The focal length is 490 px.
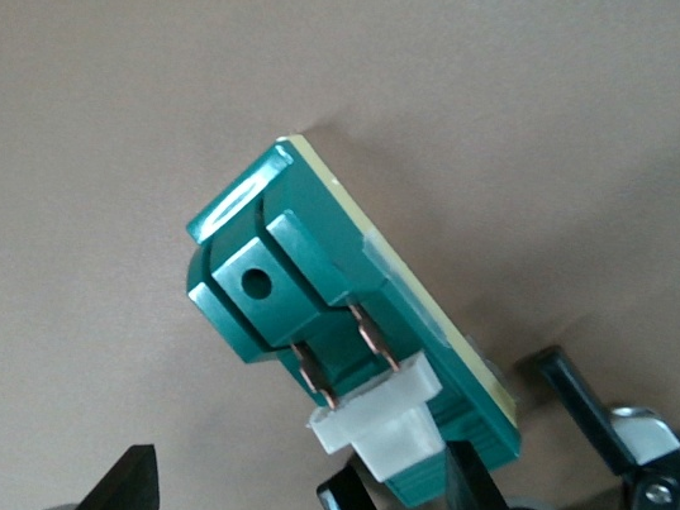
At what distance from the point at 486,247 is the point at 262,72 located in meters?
0.092

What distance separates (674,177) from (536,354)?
67mm

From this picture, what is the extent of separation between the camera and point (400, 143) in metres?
0.156

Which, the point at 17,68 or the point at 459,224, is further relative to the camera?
the point at 17,68

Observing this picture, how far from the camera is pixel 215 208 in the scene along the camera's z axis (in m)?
0.151

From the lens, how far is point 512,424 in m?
0.152

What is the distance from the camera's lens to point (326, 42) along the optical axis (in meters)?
0.153

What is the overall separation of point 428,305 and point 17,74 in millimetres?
172

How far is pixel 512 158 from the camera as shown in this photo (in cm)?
14.9

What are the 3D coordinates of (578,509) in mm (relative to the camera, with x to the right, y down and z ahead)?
(86, 92, 174)

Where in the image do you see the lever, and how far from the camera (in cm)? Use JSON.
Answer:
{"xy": [383, 429], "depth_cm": 13.3}

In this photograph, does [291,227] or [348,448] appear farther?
[348,448]

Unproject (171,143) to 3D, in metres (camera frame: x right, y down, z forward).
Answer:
(-0.060, -0.040, 0.174)

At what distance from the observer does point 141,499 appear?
13.3cm

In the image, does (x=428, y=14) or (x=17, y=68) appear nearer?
(x=428, y=14)

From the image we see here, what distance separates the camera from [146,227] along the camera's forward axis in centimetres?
18.6

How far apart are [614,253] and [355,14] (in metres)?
0.107

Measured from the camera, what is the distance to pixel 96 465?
0.227 m
